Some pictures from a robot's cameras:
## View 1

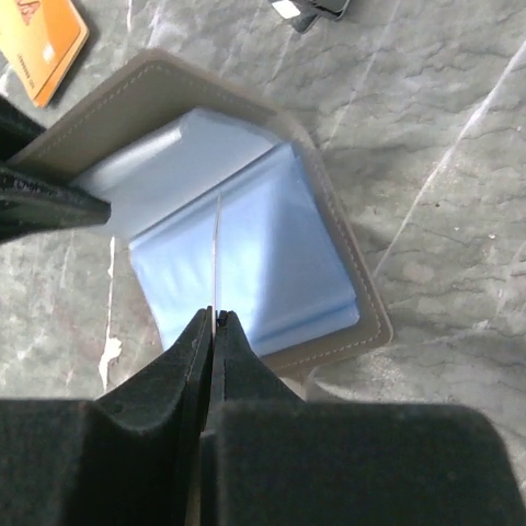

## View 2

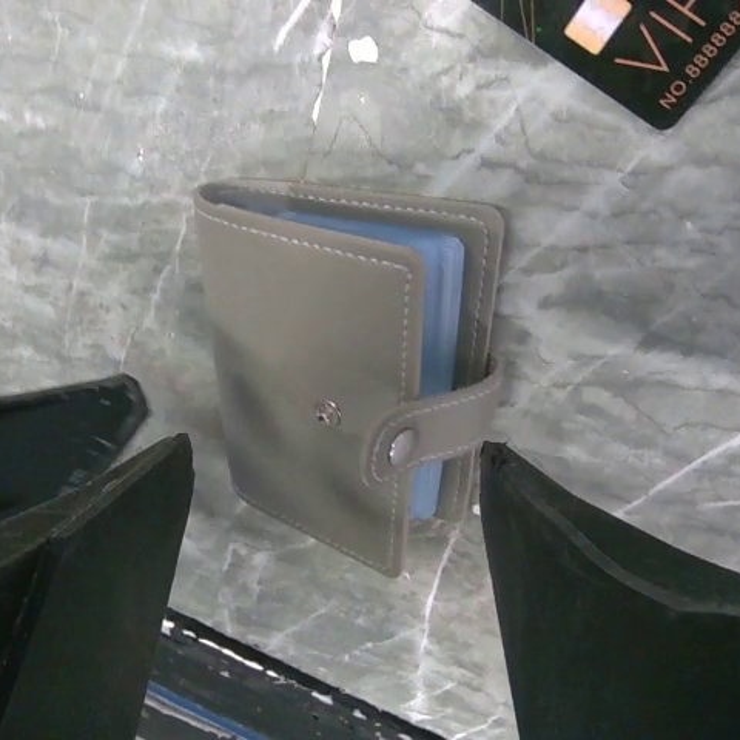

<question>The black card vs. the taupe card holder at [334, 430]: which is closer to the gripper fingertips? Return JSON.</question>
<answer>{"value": "taupe card holder"}</answer>
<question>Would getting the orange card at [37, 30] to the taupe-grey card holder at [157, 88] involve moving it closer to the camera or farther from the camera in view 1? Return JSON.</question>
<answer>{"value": "closer"}</answer>
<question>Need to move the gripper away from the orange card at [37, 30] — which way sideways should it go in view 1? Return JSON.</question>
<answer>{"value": "right"}</answer>
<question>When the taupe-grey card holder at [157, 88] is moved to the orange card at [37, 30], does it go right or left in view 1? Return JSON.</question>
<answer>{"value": "left"}</answer>
